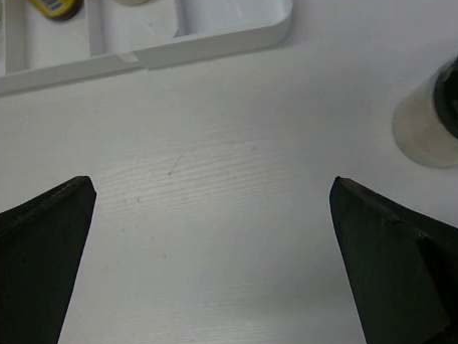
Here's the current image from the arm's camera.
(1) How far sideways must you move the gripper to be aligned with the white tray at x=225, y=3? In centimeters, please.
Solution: right: 1.3 centimeters
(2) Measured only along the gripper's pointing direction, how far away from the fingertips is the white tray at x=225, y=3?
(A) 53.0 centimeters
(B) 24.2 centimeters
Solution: (B)
